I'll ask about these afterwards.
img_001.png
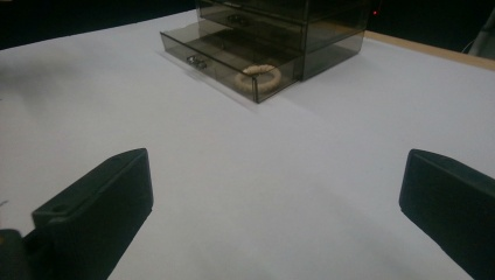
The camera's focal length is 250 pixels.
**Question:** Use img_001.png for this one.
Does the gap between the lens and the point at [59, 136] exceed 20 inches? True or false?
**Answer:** false

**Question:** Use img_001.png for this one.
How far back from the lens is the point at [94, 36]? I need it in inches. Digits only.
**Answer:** 19.2

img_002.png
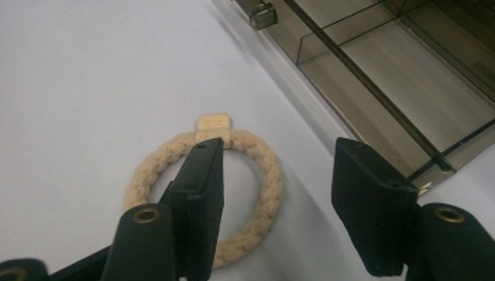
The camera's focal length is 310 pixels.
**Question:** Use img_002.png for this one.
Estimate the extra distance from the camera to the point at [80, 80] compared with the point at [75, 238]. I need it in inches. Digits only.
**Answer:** 1.4

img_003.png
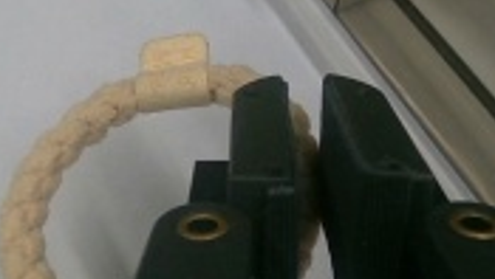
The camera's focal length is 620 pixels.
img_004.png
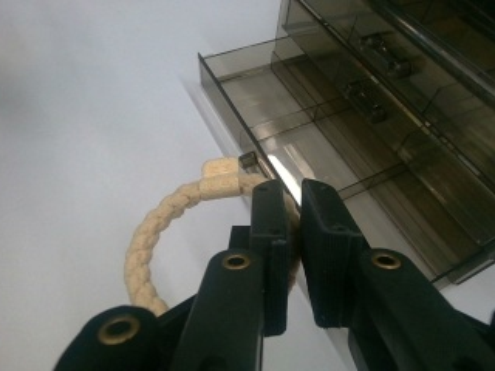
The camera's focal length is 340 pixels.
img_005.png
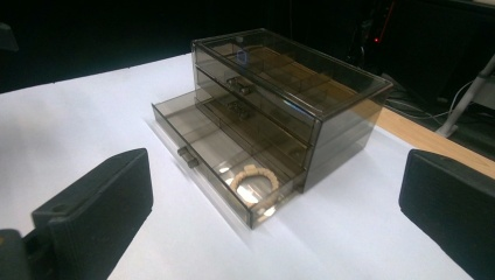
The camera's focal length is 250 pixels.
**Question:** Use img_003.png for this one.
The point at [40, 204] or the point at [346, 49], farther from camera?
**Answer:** point at [346, 49]

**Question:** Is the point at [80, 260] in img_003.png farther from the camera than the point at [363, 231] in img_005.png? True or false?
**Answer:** false

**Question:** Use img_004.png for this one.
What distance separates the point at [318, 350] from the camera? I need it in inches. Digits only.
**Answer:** 7.0

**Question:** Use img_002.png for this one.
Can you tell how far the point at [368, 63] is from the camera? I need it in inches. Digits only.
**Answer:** 5.9

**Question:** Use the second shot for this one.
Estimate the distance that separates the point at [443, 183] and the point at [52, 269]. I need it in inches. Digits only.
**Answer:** 5.9

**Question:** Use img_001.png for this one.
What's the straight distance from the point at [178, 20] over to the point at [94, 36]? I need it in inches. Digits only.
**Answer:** 6.9

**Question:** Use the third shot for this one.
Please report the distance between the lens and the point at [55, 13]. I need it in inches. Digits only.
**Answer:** 6.6

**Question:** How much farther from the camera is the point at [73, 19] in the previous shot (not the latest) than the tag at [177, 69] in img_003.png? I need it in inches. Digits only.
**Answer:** 9.0

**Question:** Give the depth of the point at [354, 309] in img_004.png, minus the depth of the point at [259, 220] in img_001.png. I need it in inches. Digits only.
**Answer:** -3.9

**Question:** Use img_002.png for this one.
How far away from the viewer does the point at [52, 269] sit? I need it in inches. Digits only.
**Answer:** 4.1

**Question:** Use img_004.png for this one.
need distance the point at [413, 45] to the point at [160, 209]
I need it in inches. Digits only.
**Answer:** 6.3

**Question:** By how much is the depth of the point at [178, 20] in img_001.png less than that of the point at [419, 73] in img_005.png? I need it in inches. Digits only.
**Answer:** 33.1

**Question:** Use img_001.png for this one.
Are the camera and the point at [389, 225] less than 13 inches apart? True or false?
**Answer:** true

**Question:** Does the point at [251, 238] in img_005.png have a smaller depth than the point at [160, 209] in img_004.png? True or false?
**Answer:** false

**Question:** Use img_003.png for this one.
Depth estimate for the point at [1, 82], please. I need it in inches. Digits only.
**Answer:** 6.2

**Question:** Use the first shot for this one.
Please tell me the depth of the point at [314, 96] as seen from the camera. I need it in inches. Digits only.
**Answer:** 11.4

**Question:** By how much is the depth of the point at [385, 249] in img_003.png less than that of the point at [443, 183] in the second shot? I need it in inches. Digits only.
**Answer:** 1.9

